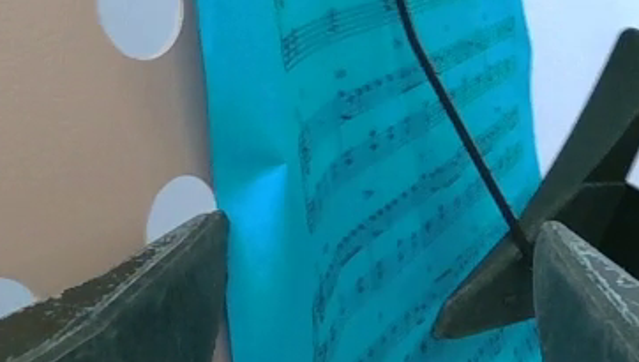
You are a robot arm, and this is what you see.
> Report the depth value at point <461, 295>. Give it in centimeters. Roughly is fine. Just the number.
22
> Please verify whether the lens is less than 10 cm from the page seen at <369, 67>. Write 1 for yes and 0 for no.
0
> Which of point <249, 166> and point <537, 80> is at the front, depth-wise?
point <249, 166>
